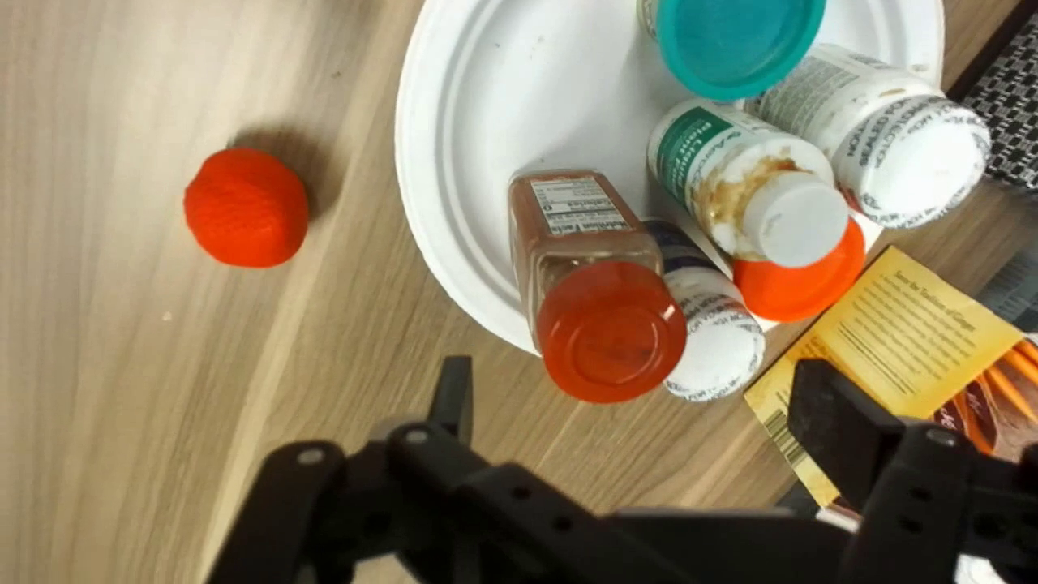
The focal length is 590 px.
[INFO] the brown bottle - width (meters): 0.047
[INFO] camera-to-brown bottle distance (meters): 0.169
